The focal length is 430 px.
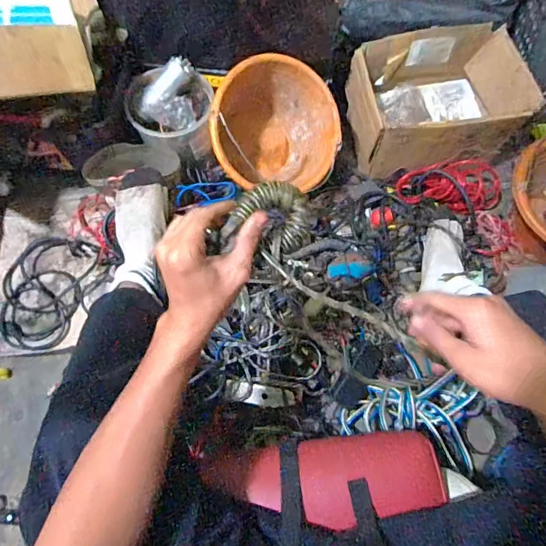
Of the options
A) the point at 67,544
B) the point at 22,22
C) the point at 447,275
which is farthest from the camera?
the point at 447,275

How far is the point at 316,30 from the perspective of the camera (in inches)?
34.24

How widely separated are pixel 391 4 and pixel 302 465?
849mm

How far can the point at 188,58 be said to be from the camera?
0.838m

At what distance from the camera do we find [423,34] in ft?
2.766

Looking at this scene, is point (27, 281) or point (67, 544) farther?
point (27, 281)

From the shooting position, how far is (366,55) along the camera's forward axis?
818 millimetres

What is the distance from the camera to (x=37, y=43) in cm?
63.0

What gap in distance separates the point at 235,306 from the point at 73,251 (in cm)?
36.8

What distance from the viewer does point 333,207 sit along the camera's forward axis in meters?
0.890

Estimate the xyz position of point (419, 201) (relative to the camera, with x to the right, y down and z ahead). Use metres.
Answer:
(0.300, -0.146, 0.877)

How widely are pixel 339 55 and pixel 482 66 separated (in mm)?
291

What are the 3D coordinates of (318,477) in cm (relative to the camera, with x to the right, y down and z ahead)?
(5.8, 26.1, 54.5)

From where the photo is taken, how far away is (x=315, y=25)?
86.4cm

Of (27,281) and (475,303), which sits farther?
(27,281)

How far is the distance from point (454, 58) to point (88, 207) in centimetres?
81.9

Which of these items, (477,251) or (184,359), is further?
(477,251)

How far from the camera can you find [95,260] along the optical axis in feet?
2.827

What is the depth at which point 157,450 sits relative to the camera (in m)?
0.374

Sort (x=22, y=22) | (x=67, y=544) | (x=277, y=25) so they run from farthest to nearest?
(x=277, y=25) > (x=22, y=22) > (x=67, y=544)

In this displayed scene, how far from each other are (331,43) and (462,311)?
73.3cm

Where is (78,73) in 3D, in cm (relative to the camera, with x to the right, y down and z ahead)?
(-30.6, -31.4, 67.3)

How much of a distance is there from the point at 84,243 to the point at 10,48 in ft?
1.203
